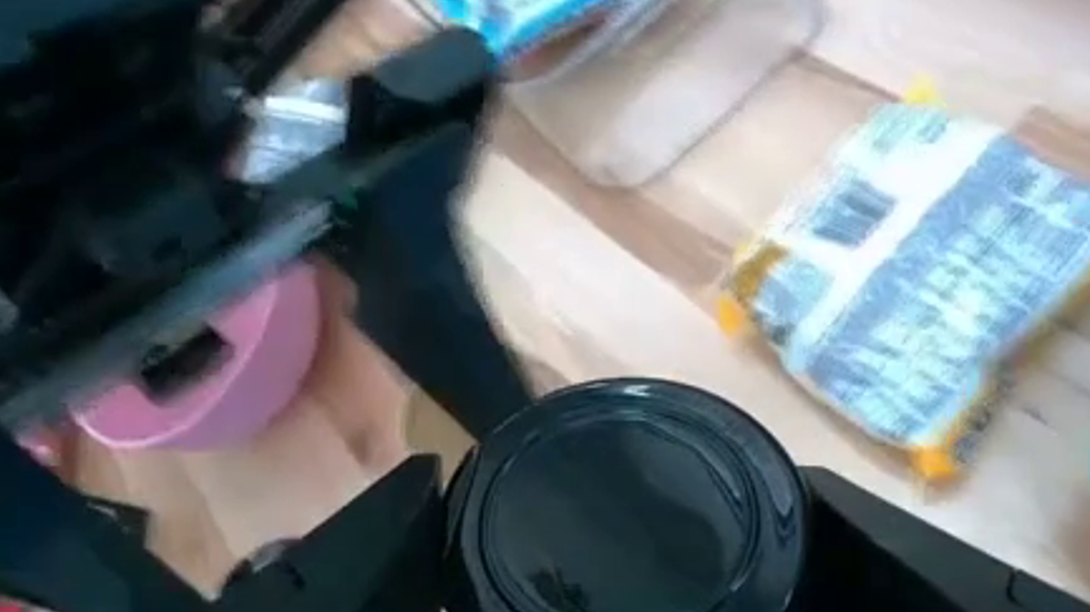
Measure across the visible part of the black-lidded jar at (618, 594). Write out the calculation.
Actual size ≈ 3.7 cm
Edges: (449, 594), (796, 594)
Apparent size = 796 - 449 = 347 px
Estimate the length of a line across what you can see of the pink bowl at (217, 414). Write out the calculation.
Actual size ≈ 11.6 cm
Edges: (126, 449), (320, 318)
Apparent size = √((320 - 126)² + (449 - 318)²) = 234 px
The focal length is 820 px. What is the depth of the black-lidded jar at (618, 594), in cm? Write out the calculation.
Depth = focal length · actual size / apparent size = 820 · 3.7 / 347 = 8.7 cm
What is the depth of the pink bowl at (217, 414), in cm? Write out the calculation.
Depth = focal length · actual size / apparent size = 820 · 11.6 / 234 = 40.6 cm
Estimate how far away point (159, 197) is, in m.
0.150
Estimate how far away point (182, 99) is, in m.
0.151
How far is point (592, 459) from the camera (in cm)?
9.9
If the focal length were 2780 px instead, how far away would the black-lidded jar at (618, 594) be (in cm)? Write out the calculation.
Depth = focal length · actual size / apparent size = 2780 · 3.7 / 347 = 29.6 cm
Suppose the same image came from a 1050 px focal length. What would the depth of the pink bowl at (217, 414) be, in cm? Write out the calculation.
Depth = focal length · actual size / apparent size = 1050 · 11.6 / 234 = 52.1 cm
